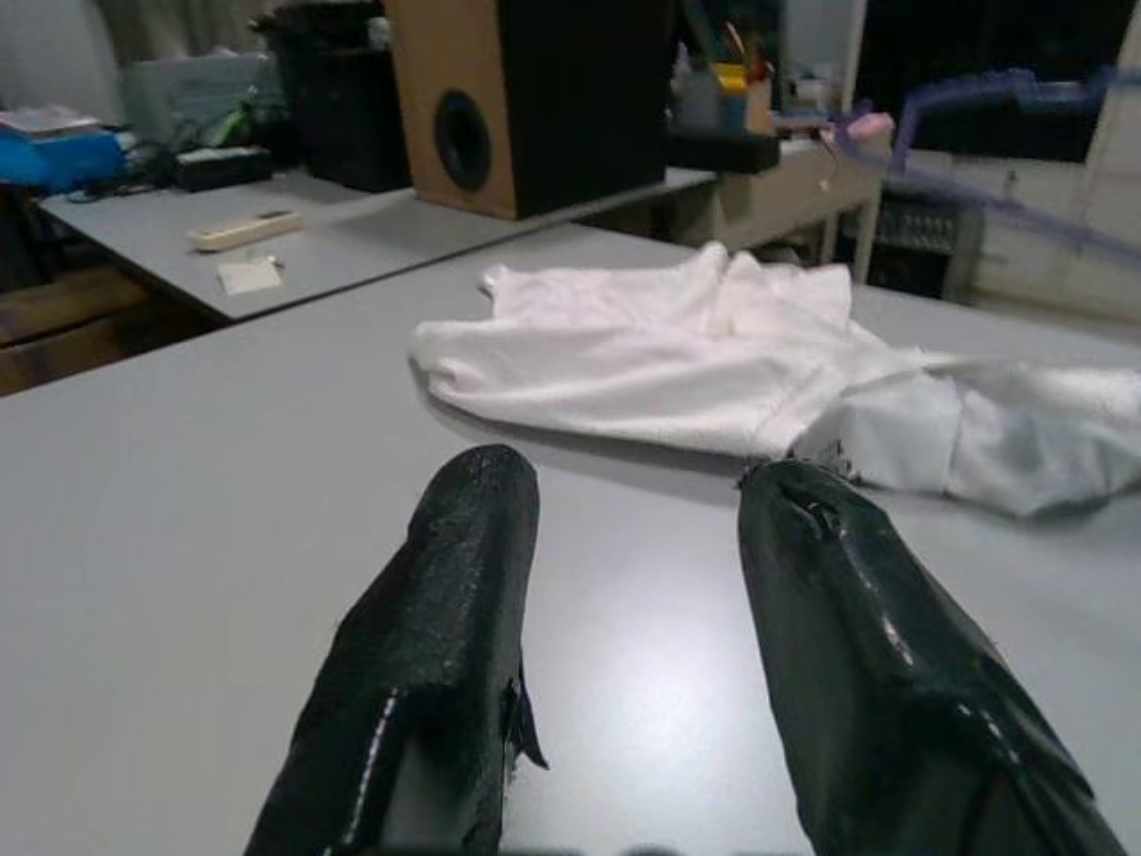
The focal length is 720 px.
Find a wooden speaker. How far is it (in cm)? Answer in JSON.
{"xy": [485, 81], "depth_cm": 75.4}
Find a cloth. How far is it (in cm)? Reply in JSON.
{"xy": [742, 357], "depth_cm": 36.7}
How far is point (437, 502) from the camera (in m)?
0.082
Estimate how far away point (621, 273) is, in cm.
62.1
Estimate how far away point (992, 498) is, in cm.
32.8
